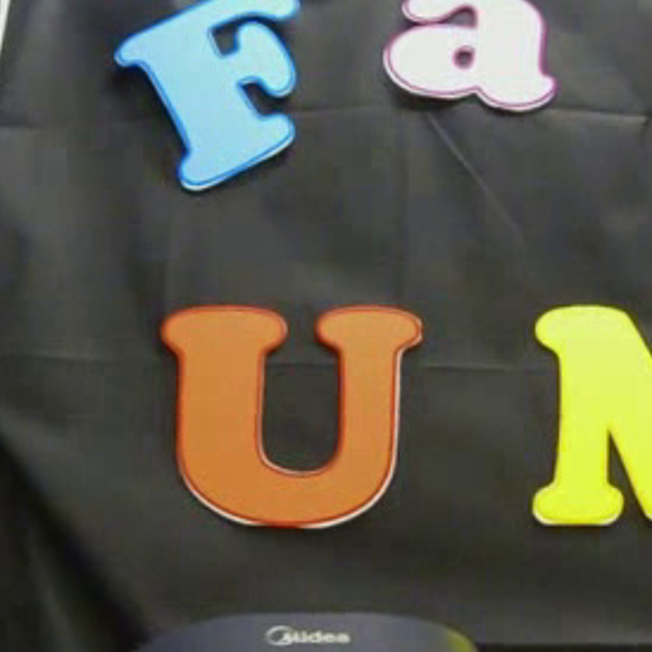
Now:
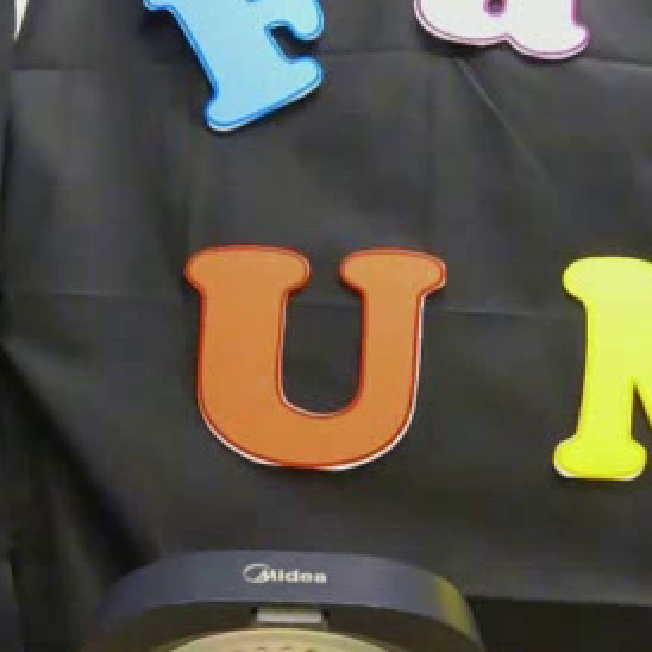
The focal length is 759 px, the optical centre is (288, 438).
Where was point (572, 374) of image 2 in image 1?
[547, 423]
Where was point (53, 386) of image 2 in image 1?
[32, 450]
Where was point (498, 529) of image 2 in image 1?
[479, 578]
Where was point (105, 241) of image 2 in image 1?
[81, 302]
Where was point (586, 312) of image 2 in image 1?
[559, 362]
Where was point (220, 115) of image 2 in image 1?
[193, 173]
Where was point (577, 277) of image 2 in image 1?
[549, 328]
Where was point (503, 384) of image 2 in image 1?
[479, 436]
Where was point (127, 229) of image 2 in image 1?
[102, 290]
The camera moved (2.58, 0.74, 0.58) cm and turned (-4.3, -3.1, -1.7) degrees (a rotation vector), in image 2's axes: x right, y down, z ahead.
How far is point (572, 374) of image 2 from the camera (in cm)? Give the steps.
Match in image 1: (547, 423)
Lens distortion: too large to triangulate
Depth by eye ≈ 82.9 cm
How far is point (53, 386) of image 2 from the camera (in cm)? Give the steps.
Match in image 1: (32, 450)
Lens distortion: too large to triangulate
Depth by eye ≈ 91.6 cm
